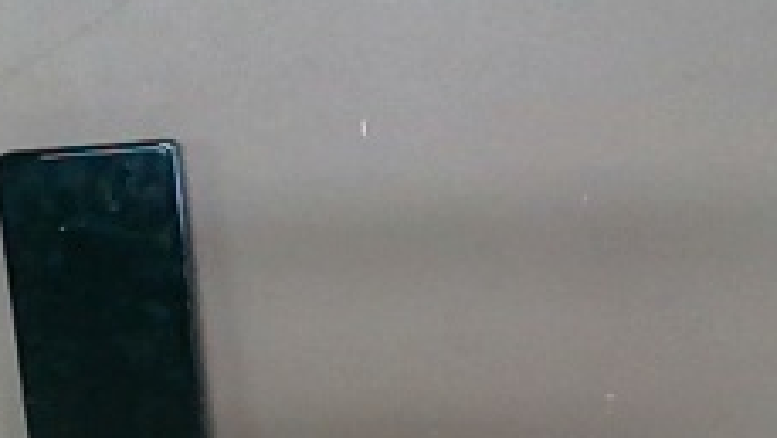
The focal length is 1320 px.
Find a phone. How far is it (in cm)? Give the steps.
Pixel: (100, 259)
Opposite edges: (19, 348), (194, 331)
Span in the image = √((194 - 19)² + (348 - 331)²) = 176 px
Actual span ≈ 7.1 cm
Distance = focal length × actual span / span in the image = 1320 × 7.1 / 176 = 53.2 cm
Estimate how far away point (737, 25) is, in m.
0.49
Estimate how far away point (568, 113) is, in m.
0.50
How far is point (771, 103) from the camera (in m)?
0.50
